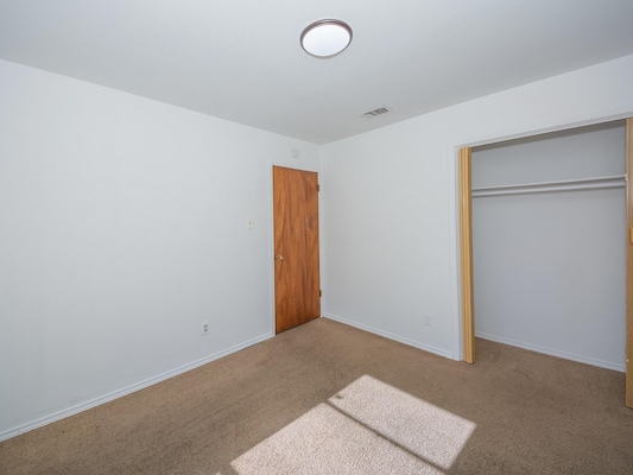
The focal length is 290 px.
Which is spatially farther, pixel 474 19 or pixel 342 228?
pixel 342 228

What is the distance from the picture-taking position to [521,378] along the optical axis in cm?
259

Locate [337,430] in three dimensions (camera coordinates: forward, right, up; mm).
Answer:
(1919, 127, -1277)

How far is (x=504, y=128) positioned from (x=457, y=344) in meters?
2.01

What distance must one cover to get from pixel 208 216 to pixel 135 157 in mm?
813

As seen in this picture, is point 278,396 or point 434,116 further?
point 434,116

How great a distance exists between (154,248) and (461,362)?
119 inches

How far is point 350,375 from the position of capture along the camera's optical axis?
8.51 ft

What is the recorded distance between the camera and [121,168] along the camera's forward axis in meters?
2.20

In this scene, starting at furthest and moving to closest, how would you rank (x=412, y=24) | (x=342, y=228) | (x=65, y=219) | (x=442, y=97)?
(x=342, y=228)
(x=442, y=97)
(x=65, y=219)
(x=412, y=24)

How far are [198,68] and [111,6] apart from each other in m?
0.63

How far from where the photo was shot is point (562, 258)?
295cm

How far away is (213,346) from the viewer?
2836 millimetres

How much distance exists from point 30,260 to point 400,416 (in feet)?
9.11

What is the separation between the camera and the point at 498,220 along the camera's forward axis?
130 inches

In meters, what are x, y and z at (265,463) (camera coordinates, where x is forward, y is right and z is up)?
(1.63, -0.30, -1.30)

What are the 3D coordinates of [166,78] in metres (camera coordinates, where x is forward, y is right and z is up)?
(2.05, -1.14, 1.19)

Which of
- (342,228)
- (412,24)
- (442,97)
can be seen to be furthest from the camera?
(342,228)

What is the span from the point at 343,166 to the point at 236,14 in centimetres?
247

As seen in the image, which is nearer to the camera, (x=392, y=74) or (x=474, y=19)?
(x=474, y=19)

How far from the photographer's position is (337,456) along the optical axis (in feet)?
5.59

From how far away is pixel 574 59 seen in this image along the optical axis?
83.5 inches

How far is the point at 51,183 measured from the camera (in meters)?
1.87
